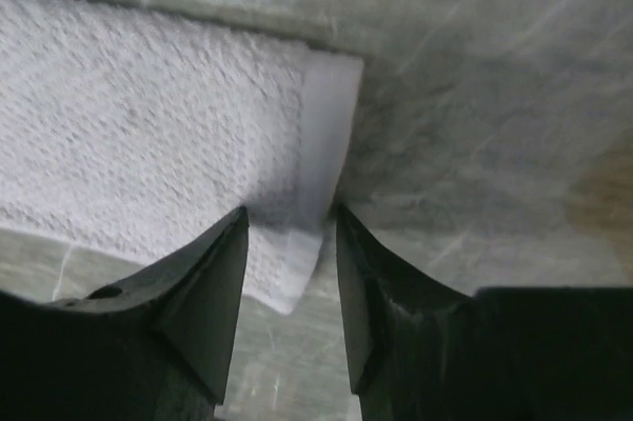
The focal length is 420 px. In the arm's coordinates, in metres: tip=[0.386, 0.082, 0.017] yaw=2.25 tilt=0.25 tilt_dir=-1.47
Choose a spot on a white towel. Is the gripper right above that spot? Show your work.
White towel: at (118, 126)
Where the gripper would land: (290, 217)
Gap right in the picture ≈ -0.056 m
Gap up in the picture ≈ 0.035 m
Picture right, in the arm's axes = (cos(yaw), sin(yaw)) = (cos(2.25), sin(2.25)) = (-0.628, 0.778)
Picture up, in the arm's axes = (-sin(yaw), cos(yaw)) = (-0.778, -0.628)
Move = gap right * picture right + gap up * picture up = -0.056 * (-0.628, 0.778) + 0.035 * (-0.778, -0.628) = (0.008, -0.066) m
Target = tip + move = (0.386, 0.082) + (0.008, -0.066) = (0.394, 0.016) m
Distance to move = sqrt(0.008^2 + (-0.066)^2) = 0.066 m
Lined up (within 0.02 m)? 0.066 >= 0.02, so no
